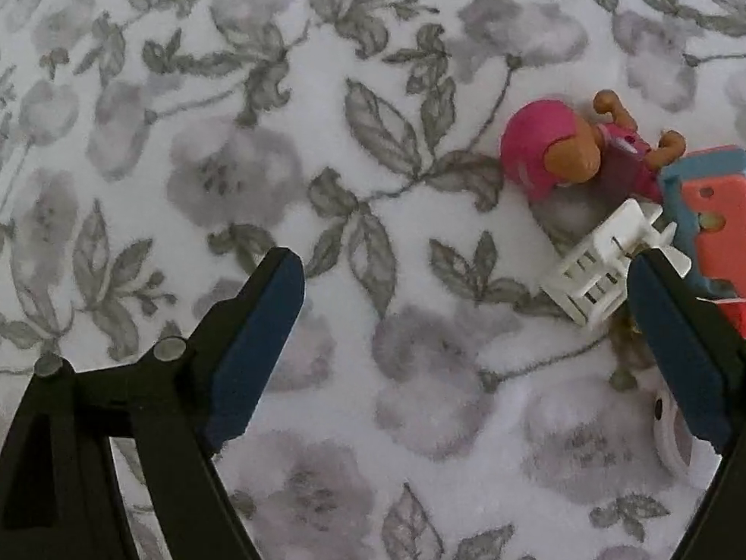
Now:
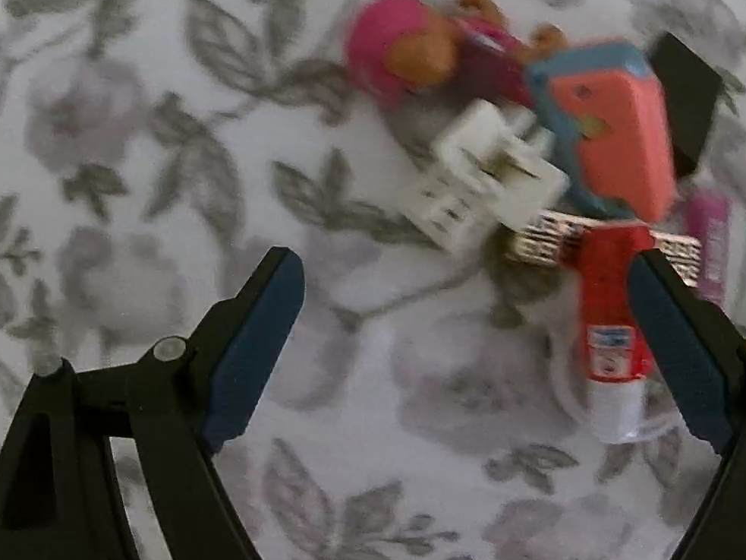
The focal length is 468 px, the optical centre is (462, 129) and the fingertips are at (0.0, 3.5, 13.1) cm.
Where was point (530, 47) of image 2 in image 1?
[657, 150]
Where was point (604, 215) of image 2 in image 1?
[710, 295]
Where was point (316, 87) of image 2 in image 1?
[470, 176]
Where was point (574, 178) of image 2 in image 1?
[693, 264]
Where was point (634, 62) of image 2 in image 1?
out of view
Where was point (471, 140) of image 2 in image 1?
[619, 231]
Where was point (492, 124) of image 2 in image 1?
[636, 218]
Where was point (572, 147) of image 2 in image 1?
[693, 237]
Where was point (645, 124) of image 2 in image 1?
out of view
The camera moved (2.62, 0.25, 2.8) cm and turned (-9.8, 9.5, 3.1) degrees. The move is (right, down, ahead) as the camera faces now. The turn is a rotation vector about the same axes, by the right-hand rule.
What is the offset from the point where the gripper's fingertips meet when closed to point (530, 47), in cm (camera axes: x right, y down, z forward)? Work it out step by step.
Match in image 1: (657, 150)
Lens distortion: too large to triangulate
Depth by eye ~ 16.3 cm
Right of the camera = (x - centre x) * depth / focal length = (530 - 462) * 16.3 / 468 = 2.4 cm
Down from the camera = (y - centre y) * depth / focal length = (47 - 129) * 16.3 / 468 = -2.9 cm
From the fingertips = (right, down, depth) - fingertips = (2.4, -2.9, 16.3) - (0.0, 3.5, 13.1) = (2.4, -6.4, 3.2) cm
Would the fingertips close on that exact spot? no
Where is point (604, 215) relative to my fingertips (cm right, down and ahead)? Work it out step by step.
Match in image 1: (710, 295)
Lens distortion: too large to triangulate
Depth by eye ~ 17.1 cm
Right of the camera ~ 5.4 cm
Down from the camera ~ 3.3 cm
From the fingertips = (right, down, depth) - fingertips = (5.4, 3.3, 17.1) - (0.0, 3.5, 13.1) = (5.4, -0.2, 4.0) cm
Would the fingertips close on that exact spot? no
